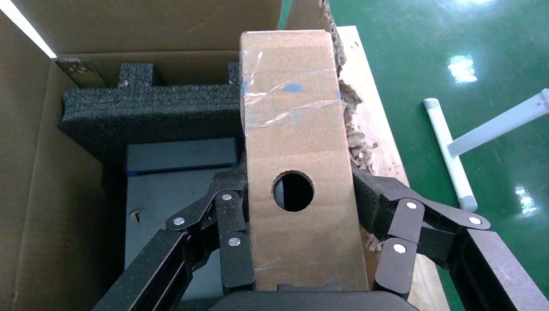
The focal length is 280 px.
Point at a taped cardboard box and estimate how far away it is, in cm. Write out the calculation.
Pixel: (305, 236)
Opposite edges: (247, 169), (347, 155)
Apparent size = √((347 − 247)² + (169 − 155)²) = 101 px
Real size ≈ 4.7 cm
Depth = focal length × real size / apparent size = 280 × 4.7 / 101 = 13.0 cm
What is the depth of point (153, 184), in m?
0.38
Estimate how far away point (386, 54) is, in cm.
111.0
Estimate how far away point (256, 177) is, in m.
0.13
